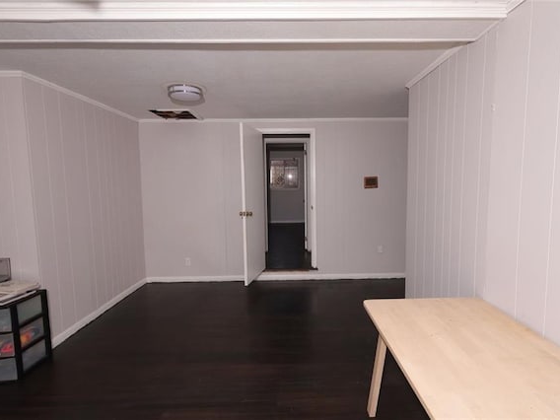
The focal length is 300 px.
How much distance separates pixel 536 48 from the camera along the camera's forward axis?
1.16 meters

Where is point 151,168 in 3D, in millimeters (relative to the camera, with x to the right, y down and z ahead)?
(-1647, -539, 3957)

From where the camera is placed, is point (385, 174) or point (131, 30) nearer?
point (131, 30)

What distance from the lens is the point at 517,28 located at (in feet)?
4.17

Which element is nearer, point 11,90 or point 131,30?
point 131,30

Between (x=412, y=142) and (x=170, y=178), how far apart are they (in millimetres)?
2952

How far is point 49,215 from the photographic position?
2.51 meters

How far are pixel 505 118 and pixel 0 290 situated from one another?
318 cm

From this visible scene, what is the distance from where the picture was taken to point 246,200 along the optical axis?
11.8 ft

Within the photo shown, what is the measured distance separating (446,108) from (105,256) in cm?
339

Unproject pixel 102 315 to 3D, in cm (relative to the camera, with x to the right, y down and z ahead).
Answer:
(-179, 106, 312)

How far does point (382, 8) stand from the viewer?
51.4 inches

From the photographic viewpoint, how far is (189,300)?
346 cm

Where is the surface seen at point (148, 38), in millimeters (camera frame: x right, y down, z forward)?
(-665, -868, 1562)

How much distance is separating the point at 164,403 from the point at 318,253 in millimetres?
2525

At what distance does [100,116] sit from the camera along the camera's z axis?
316 cm

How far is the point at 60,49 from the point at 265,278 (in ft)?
10.2

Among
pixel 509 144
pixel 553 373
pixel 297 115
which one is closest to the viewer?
pixel 553 373

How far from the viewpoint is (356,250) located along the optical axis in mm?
3983

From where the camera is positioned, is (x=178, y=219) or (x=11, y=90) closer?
(x=11, y=90)

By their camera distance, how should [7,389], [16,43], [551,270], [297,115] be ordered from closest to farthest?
[551,270] → [16,43] → [7,389] → [297,115]

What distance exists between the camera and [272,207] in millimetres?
8777

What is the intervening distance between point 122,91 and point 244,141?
1.24m
